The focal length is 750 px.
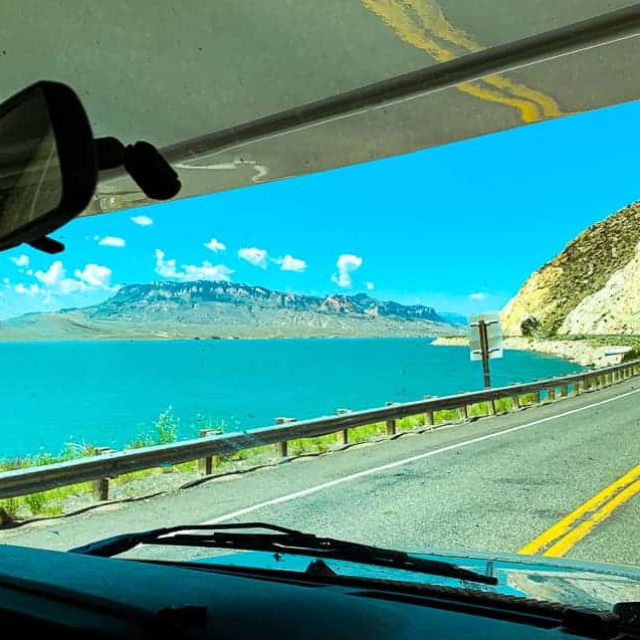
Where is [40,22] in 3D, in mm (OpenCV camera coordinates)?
(-906, -965, 2447)

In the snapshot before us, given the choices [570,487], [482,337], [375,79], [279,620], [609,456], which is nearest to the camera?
[279,620]

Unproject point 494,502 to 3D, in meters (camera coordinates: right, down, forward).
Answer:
(1.64, 1.72, 7.09)

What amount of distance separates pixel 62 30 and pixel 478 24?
4.63 feet

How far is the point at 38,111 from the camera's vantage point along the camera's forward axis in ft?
3.93

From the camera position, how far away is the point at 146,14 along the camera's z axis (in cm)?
245

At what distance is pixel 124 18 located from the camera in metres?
2.47

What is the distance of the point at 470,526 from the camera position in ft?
20.0

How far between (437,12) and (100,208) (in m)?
2.40

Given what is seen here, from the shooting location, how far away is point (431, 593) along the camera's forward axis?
7.04ft

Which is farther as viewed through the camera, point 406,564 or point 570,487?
point 570,487

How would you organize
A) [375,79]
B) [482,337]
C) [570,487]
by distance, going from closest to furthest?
[375,79]
[570,487]
[482,337]

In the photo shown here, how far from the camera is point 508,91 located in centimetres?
324

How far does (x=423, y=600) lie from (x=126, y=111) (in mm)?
2297

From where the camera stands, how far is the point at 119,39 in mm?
2609

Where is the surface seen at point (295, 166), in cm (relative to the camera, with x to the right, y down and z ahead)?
(-13, -86, 418)

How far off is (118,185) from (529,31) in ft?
6.79

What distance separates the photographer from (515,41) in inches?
107

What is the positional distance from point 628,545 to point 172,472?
560 centimetres

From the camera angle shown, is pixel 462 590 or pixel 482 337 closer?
pixel 462 590

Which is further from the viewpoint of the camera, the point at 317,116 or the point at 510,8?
the point at 317,116

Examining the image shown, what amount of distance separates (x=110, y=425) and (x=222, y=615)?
84.7 feet

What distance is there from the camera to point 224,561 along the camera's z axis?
2.70 metres
